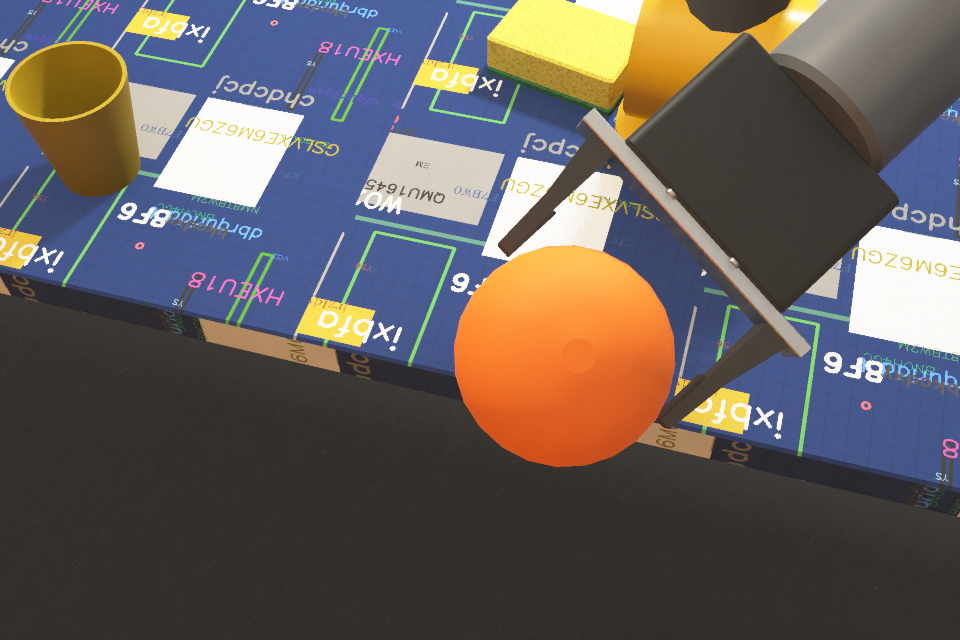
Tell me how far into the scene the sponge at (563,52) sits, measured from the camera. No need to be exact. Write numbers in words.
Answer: eighty-five centimetres
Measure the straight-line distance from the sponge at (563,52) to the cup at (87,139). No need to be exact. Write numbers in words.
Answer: thirty-four centimetres
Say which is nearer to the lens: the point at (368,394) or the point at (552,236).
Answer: the point at (552,236)
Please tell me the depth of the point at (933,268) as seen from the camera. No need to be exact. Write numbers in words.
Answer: seventy-six centimetres
